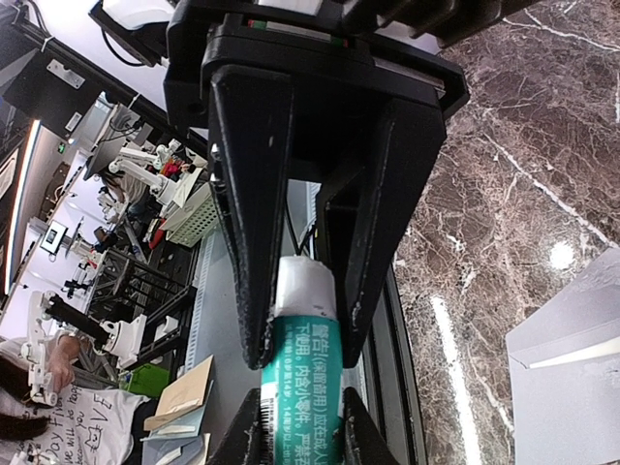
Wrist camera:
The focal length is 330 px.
Prompt: Figure out if the end effector must move up or down in its own image frame to point at the glue stick.
Response: up

Prompt: How far does the camera sit from the glue stick?
Response: around 7.7 centimetres

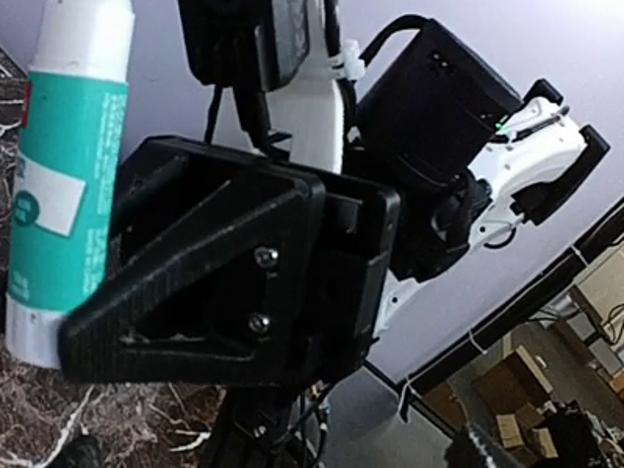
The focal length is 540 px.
Prompt: Figure out if the end effector must move up or down in its own image frame to point at the green label at 69,138.
Response: up

Prompt: How far does the camera sit from the green label at 69,138?
Response: around 9.8 centimetres

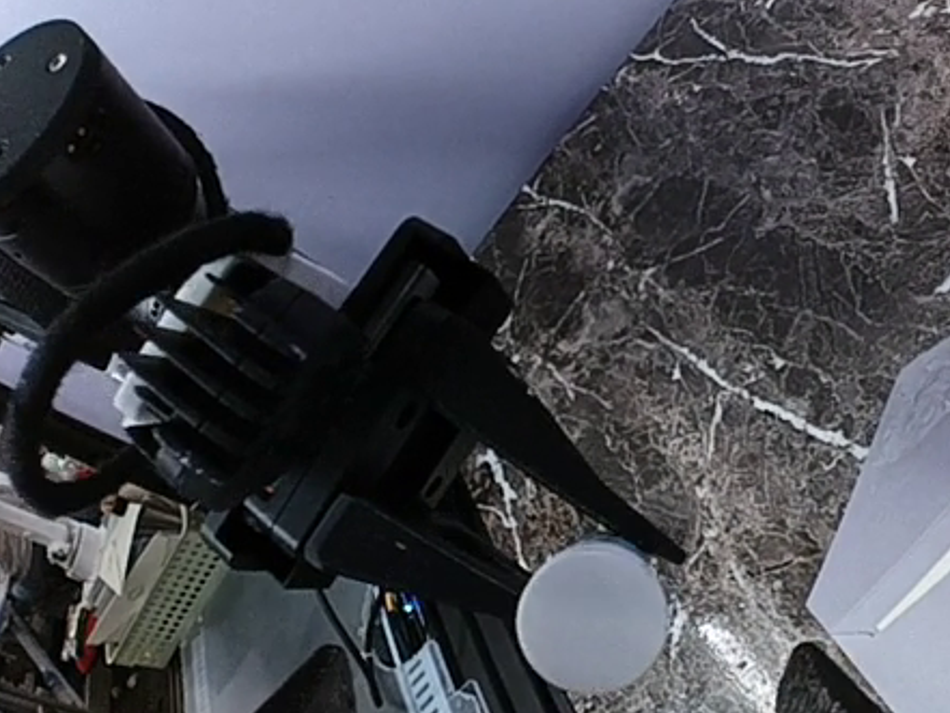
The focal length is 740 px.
Prompt: How far does the camera sit from the white cap?
Response: around 10.5 centimetres

